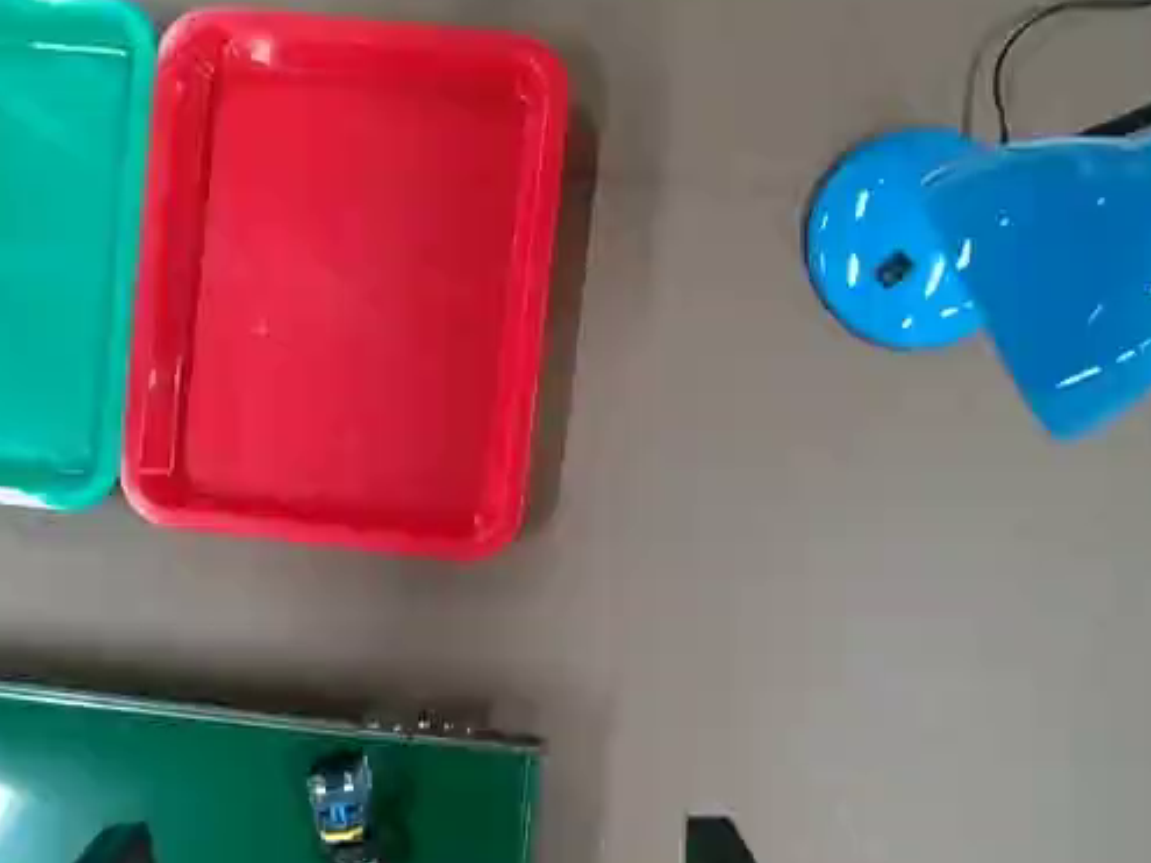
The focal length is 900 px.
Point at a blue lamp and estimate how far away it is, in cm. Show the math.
Location: (1070, 247)
Opposite edges: (1007, 145), (1041, 419)
Span in the image = √((1041 - 1007)² + (419 - 145)²) = 276 px
Real span ≈ 9.3 cm
Distance from the camera = focal length · real span / span in the image = 900 · 9.3 / 276 = 30.3 cm
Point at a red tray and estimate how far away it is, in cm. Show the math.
Location: (359, 177)
Opposite edges: (320, 538), (369, 24)
Span in the image = √((369 - 320)² + (538 - 24)²) = 516 px
Real span ≈ 32.6 cm
Distance from the camera = focal length · real span / span in the image = 900 · 32.6 / 516 = 56.9 cm
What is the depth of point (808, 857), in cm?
60.8
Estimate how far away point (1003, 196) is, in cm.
29.3
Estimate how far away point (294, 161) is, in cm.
59.7
